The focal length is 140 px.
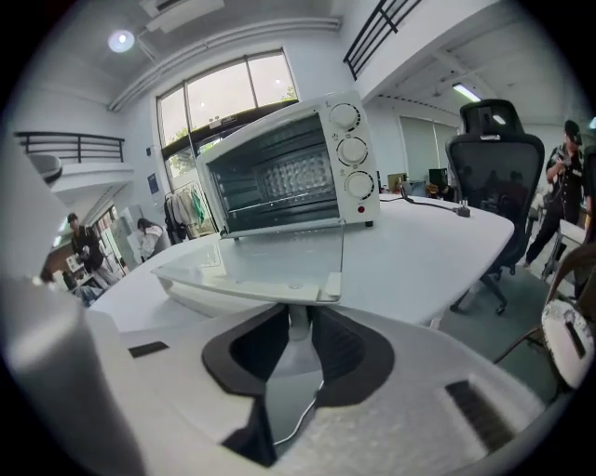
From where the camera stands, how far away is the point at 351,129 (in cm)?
20.1

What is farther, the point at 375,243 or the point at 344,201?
the point at 344,201

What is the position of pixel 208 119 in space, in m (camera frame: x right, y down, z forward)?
(-2.090, -2.622, 2.336)

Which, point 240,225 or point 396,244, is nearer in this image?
point 396,244

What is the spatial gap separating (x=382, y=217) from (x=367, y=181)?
0.14 m

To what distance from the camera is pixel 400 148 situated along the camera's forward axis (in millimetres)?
2639

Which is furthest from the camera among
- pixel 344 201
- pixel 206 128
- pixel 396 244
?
pixel 206 128

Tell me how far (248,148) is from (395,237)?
1.224ft

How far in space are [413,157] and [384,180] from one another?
1222mm

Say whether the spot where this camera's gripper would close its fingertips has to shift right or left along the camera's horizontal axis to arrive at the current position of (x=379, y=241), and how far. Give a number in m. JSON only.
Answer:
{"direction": "right", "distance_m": 0.145}

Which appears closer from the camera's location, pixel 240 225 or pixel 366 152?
pixel 366 152

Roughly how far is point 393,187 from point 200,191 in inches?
174.50

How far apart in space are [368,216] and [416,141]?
178.09 inches

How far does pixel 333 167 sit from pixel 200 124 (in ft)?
13.06

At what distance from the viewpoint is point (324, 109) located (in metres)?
0.20

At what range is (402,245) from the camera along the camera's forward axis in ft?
0.61

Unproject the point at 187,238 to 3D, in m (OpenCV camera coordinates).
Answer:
(-2.820, 0.143, 2.991)

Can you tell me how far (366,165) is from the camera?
218 mm

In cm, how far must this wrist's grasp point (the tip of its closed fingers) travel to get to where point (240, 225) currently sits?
34.7

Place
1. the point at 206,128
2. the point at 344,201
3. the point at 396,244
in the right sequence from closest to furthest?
the point at 396,244 → the point at 344,201 → the point at 206,128

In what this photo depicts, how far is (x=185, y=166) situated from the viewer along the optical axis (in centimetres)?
262.3

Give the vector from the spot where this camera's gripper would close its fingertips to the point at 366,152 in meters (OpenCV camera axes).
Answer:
(0.125, -0.192, 0.103)

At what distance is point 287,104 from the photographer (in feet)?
7.85

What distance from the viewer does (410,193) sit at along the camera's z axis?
247.7 centimetres

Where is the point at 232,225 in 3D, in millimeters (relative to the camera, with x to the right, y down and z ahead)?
(-207, -23, 409)

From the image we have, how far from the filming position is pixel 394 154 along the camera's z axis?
268.9cm
